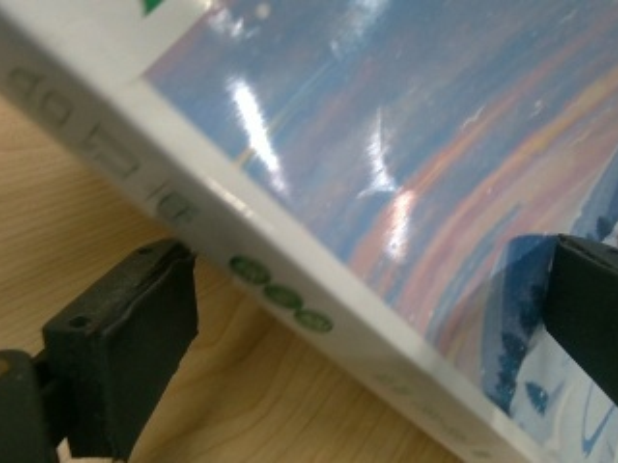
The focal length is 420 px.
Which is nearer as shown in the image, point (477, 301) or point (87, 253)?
point (477, 301)

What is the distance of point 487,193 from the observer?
0.291 feet

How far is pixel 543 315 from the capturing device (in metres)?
0.09

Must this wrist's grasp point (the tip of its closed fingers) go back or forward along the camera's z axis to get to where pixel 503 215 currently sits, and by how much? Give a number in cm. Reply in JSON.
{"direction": "back", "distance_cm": 2.2}

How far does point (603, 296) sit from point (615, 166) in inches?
1.93

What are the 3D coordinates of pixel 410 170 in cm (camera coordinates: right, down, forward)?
(2.0, -1.2, 8.1)

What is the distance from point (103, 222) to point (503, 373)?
137 mm

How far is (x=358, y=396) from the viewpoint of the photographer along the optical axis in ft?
0.49

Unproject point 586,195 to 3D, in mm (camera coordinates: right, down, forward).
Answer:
(67, -9, 99)

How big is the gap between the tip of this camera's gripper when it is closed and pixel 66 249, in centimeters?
10.1

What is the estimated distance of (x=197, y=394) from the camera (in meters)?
0.13

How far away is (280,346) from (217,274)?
35mm

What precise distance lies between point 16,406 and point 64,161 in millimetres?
136

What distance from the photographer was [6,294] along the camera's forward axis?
12.8 cm

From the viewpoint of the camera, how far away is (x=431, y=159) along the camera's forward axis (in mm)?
83

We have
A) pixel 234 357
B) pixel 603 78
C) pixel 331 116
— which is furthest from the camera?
pixel 234 357

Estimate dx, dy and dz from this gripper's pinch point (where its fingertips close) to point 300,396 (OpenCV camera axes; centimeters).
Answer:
(-1.8, 5.0, 3.0)

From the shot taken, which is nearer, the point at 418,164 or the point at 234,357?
the point at 418,164

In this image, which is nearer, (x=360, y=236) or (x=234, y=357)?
(x=360, y=236)

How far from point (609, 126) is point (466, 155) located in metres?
0.05

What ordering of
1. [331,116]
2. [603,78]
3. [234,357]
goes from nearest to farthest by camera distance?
1. [331,116]
2. [603,78]
3. [234,357]

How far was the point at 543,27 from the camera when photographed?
0.09 meters

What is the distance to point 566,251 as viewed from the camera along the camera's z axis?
83 millimetres

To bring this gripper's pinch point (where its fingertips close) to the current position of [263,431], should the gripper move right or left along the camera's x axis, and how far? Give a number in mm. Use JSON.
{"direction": "left", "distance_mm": 29}

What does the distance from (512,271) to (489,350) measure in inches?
0.71

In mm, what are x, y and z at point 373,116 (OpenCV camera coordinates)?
(12, -22, 79)

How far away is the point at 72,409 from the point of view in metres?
0.06
